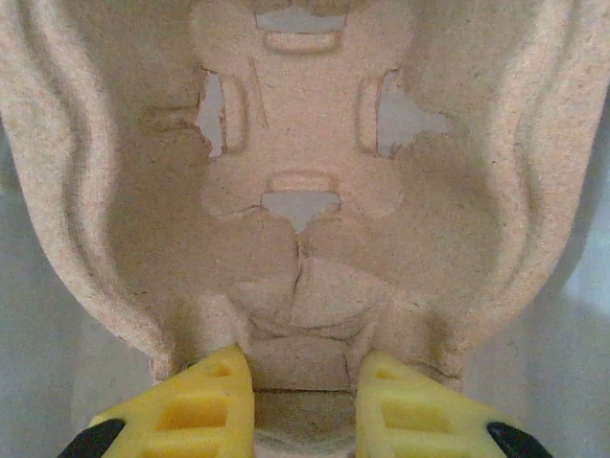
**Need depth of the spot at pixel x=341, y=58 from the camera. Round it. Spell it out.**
eleven centimetres

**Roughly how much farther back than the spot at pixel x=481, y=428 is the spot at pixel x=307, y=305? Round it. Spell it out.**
three centimetres

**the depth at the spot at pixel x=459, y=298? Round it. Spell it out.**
nine centimetres

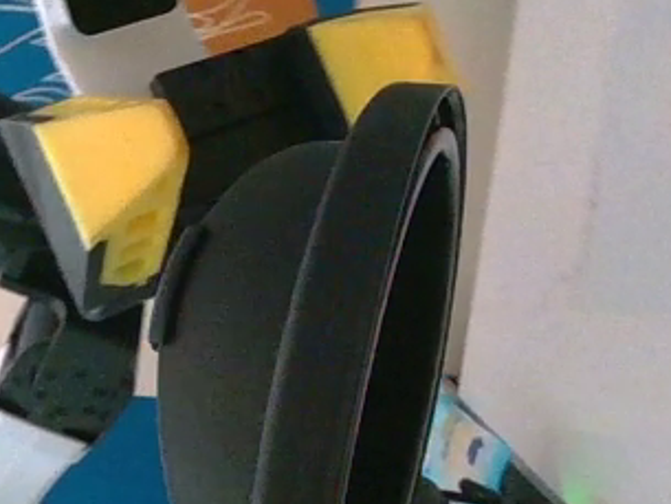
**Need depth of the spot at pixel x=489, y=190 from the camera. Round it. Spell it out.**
seventy-eight centimetres

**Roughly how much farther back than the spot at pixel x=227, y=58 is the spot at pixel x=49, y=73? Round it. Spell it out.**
forty-six centimetres

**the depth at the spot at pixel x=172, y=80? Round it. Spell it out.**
twenty-nine centimetres

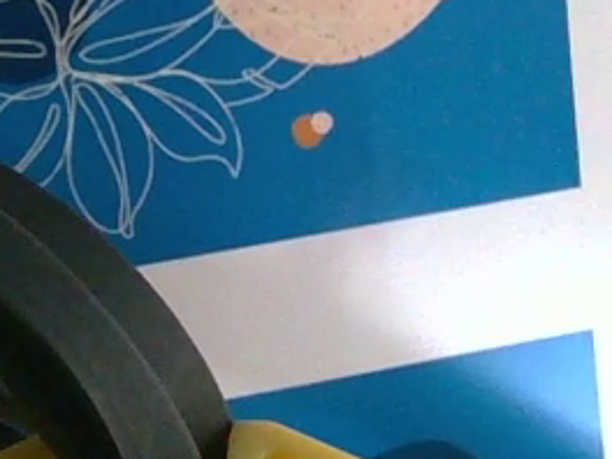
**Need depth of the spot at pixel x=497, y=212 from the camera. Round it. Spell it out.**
seventy-eight centimetres

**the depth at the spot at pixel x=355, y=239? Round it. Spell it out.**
seventy-six centimetres

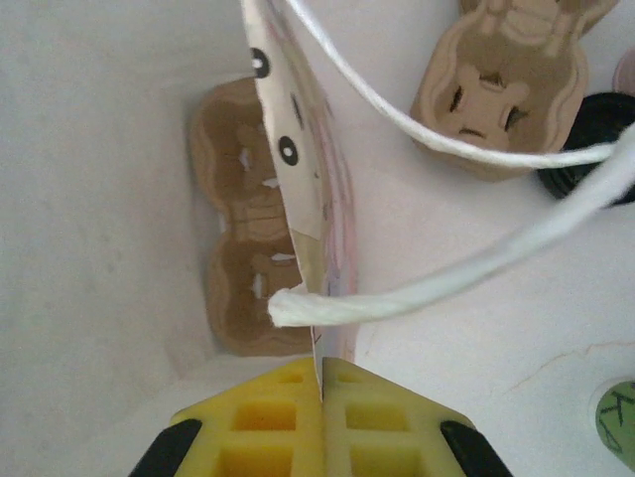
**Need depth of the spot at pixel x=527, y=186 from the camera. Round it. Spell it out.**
thirty-four centimetres

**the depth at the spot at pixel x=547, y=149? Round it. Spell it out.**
twenty-seven centimetres

